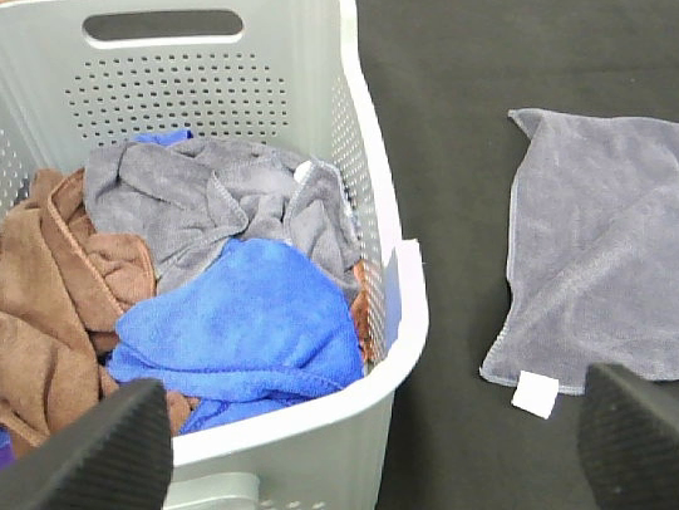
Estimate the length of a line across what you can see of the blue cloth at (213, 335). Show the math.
Actual size ≈ 15.0 cm
Edge pixels: (107, 367), (343, 298)
Size in pixels = √((343 − 107)² + (367 − 298)²) = 246 px
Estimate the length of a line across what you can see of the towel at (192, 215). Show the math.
Actual size ≈ 18.3 cm
Edge pixels: (87, 210), (351, 223)
Size in pixels = √((351 − 87)² + (223 − 210)²) = 264 px
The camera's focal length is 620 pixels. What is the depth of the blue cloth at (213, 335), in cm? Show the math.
Depth = focal length × actual size ÷ size in pixels = 620 × 15.0 ÷ 246 = 37.8 cm
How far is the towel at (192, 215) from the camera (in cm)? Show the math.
Depth = focal length × actual size ÷ size in pixels = 620 × 18.3 ÷ 264 = 43.0 cm
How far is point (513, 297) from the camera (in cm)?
46.3
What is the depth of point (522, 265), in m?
0.494
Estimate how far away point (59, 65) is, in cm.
46.5
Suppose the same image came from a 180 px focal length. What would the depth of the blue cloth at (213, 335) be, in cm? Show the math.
Depth = focal length × actual size ÷ size in pixels = 180 × 15.0 ÷ 246 = 11.0 cm
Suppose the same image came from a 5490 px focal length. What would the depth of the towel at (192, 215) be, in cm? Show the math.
Depth = focal length × actual size ÷ size in pixels = 5490 × 18.3 ÷ 264 = 380.6 cm
